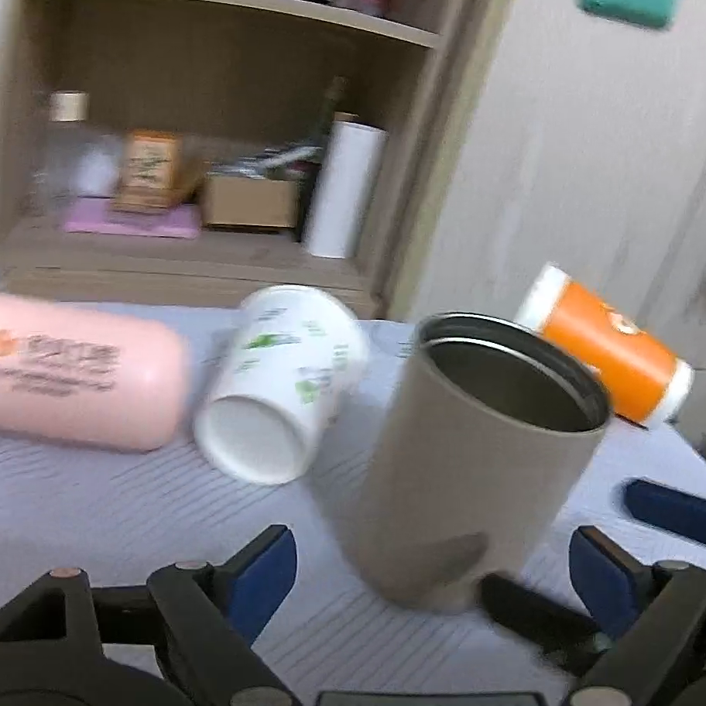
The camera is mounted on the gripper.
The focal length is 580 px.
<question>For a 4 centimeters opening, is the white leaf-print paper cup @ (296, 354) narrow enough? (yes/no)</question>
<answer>no</answer>
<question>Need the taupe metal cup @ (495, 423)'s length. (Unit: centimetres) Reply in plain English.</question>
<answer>Roughly 11.8 centimeters at its longest.</answer>
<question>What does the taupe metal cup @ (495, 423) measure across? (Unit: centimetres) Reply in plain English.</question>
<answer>I'd say 6.9 centimeters.</answer>
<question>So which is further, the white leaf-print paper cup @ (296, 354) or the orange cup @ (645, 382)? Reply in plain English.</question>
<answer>The farther one is the orange cup.</answer>
